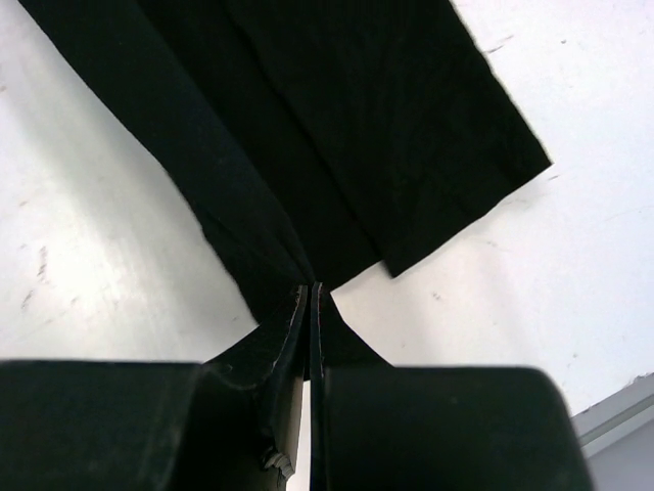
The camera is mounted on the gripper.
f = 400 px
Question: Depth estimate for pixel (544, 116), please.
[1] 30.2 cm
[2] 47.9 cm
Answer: 1

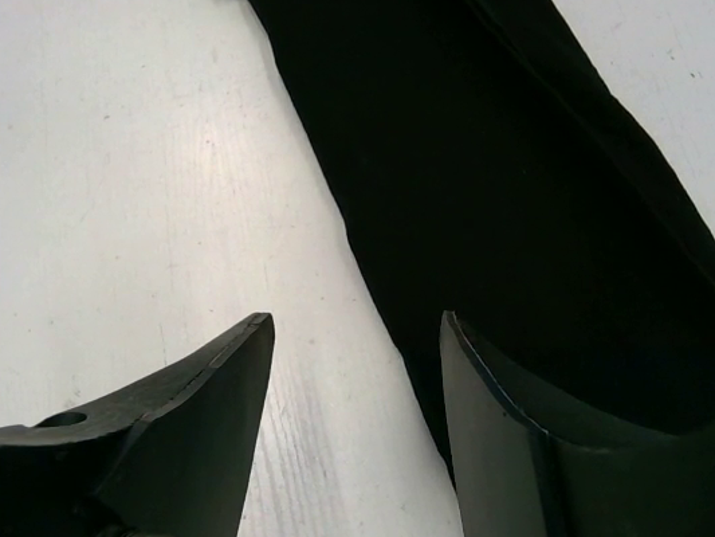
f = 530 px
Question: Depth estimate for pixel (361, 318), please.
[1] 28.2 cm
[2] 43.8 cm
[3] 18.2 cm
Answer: 1

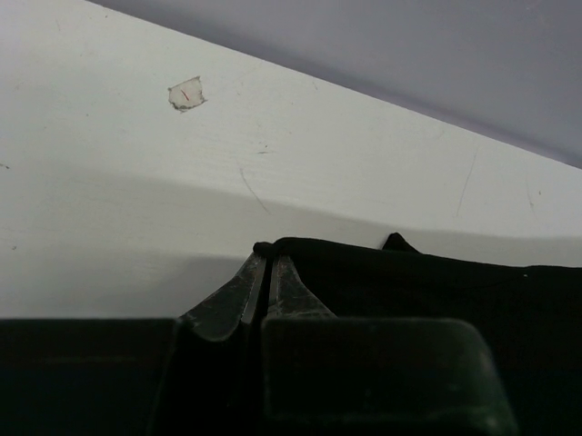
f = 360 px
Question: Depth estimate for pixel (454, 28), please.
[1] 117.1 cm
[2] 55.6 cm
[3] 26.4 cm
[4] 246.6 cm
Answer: 3

